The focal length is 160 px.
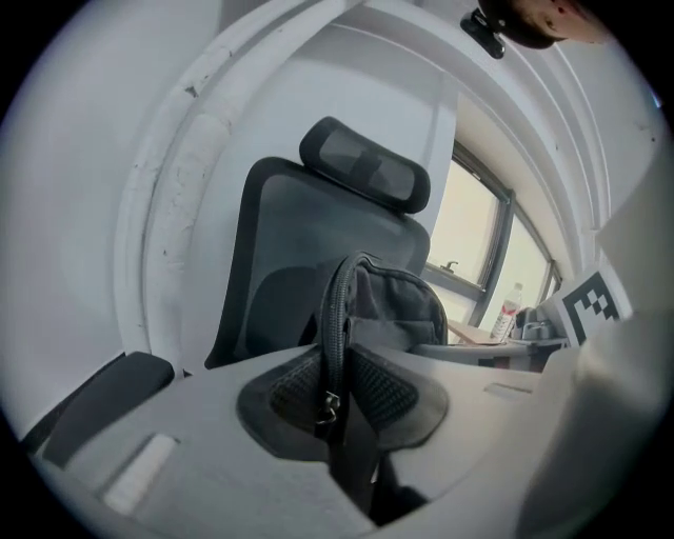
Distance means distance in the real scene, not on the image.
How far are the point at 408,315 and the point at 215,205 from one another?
51.0cm

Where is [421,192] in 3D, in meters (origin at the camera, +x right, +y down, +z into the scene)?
(0.238, -0.210, 0.384)

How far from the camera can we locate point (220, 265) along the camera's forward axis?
1.237ft

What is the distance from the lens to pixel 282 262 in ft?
1.108

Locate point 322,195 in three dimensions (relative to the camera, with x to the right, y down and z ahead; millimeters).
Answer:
(-32, -179, 370)

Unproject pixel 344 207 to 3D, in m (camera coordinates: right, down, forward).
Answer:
(0.023, -0.152, 0.387)

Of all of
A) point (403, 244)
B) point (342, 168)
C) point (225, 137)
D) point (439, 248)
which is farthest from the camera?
point (439, 248)

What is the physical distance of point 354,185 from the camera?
0.391 meters

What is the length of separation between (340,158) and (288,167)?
0.135 meters

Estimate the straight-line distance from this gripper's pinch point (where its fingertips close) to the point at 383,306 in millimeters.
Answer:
59

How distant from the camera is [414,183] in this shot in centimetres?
38.6

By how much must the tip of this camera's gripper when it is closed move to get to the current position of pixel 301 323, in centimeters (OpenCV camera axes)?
(-8.3, 7.1, 22.7)

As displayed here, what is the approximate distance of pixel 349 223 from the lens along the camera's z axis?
389mm

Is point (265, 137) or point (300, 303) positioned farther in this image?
point (265, 137)

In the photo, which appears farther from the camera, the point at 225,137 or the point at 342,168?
the point at 342,168

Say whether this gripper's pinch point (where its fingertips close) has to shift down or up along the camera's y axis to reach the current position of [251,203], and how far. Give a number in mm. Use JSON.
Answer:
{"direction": "up", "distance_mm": 197}

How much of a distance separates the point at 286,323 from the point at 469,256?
1226mm

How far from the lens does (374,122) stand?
41.9 centimetres

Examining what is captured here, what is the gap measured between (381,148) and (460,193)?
0.824 metres

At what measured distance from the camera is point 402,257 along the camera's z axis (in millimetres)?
438

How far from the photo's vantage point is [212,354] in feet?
0.899

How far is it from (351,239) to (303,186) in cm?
17.4

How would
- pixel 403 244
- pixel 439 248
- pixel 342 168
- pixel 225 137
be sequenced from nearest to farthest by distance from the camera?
pixel 225 137, pixel 342 168, pixel 403 244, pixel 439 248

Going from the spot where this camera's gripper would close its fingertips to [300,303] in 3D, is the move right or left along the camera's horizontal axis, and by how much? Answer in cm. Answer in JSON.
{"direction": "left", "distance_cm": 8.5}

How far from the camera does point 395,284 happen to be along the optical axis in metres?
0.153

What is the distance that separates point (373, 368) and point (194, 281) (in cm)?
49.9
